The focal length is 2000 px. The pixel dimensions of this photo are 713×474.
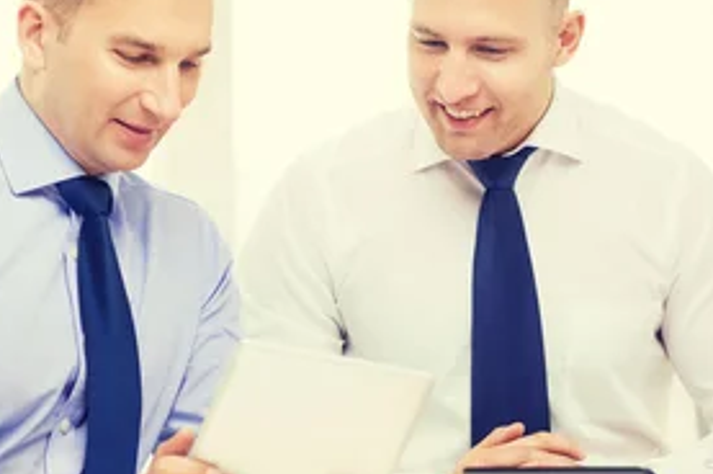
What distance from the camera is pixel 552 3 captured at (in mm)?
3309

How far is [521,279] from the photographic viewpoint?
330 centimetres

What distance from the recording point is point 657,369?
3.43m

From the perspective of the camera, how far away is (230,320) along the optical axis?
298cm

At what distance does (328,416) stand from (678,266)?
1.40 m

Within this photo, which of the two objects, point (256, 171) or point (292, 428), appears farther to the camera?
point (256, 171)

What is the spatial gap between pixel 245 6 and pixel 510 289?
182cm

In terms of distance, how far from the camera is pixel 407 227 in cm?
341

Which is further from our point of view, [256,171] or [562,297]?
[256,171]

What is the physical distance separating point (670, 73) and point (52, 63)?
2.51 metres

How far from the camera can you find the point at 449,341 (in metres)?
3.37

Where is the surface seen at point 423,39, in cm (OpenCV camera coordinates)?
(11, -32, 324)

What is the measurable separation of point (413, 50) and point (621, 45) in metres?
1.79

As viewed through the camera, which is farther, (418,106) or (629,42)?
(629,42)

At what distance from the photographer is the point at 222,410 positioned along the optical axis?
2130 millimetres

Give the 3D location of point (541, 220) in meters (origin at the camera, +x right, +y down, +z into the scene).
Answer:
(0.32, -0.03, 3.42)

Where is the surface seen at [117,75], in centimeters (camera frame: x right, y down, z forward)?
(-32, -22, 272)

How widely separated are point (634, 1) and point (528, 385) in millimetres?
1942

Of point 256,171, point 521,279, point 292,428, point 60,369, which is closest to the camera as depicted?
point 292,428

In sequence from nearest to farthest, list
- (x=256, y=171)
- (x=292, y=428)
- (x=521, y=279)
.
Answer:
(x=292, y=428)
(x=521, y=279)
(x=256, y=171)

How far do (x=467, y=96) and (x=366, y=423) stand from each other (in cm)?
111

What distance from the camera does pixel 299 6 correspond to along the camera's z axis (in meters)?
4.92

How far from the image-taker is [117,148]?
274 cm
